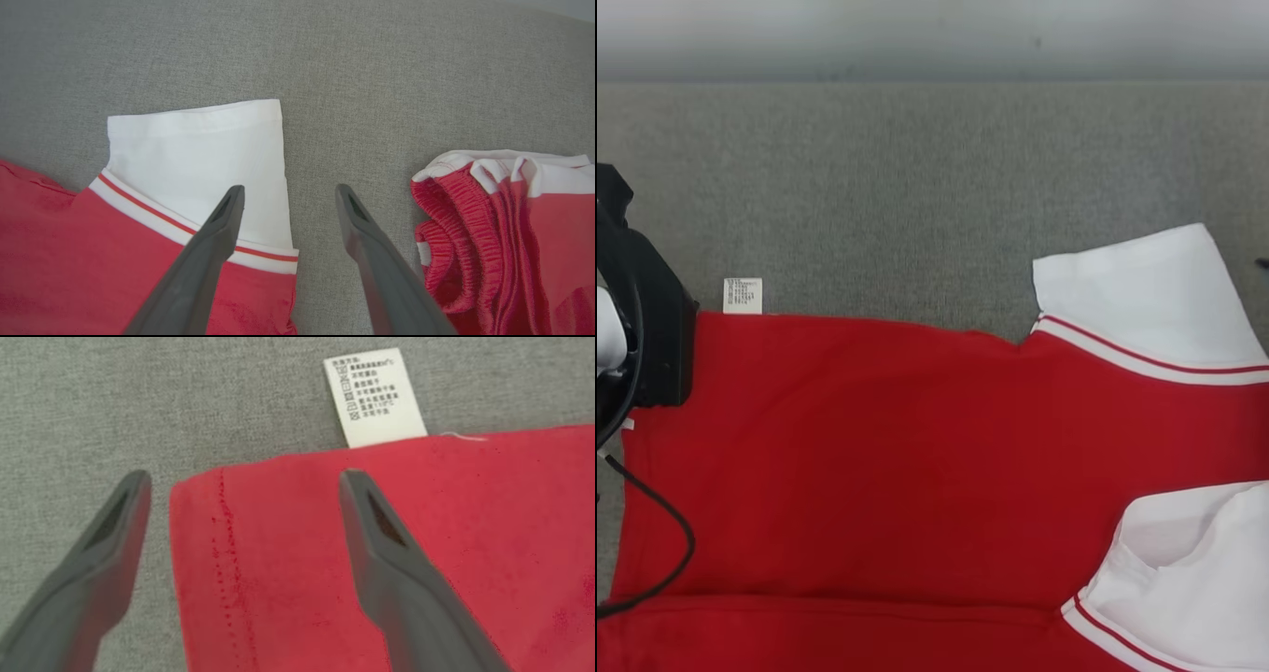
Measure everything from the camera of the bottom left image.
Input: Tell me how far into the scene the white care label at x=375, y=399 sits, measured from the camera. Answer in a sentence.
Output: The z-distance from the camera to the white care label at x=375, y=399 is 13.9 cm.
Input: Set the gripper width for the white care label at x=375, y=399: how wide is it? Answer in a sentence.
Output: A gripper closing on the white care label at x=375, y=399 needs an opening of about 2.3 cm.
